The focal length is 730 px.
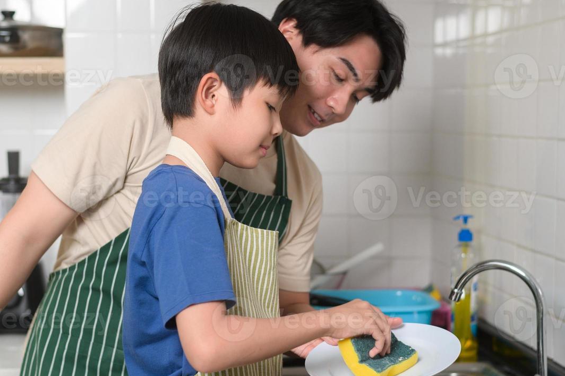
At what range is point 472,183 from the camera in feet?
6.11

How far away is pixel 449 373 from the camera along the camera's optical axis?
62.4 inches

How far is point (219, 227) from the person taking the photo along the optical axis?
89cm

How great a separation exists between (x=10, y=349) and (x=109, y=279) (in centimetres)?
75

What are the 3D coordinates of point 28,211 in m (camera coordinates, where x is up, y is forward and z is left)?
(-0.03, 1.06, 0.37)

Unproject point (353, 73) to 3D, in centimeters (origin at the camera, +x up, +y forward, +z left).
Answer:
(19, 120, -12)

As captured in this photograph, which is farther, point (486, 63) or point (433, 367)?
point (486, 63)

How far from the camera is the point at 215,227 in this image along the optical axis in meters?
0.86

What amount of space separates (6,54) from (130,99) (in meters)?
0.90

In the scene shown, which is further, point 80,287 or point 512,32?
point 512,32

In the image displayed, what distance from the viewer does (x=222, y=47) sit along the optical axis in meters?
0.95

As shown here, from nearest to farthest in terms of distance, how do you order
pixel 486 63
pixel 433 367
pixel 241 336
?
pixel 241 336
pixel 433 367
pixel 486 63

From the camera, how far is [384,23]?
123cm

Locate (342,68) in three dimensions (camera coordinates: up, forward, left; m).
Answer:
(0.19, 1.19, -0.10)

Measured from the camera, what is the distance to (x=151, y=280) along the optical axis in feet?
3.07

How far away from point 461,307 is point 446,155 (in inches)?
19.8

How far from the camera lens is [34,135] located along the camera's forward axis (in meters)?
2.11

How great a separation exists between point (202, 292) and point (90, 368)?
0.42m

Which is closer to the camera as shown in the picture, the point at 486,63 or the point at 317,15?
the point at 317,15

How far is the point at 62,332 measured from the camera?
1.14 meters

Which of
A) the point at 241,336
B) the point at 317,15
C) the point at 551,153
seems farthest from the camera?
the point at 551,153

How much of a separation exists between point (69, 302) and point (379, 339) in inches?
20.0

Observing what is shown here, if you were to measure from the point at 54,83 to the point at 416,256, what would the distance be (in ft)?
3.90
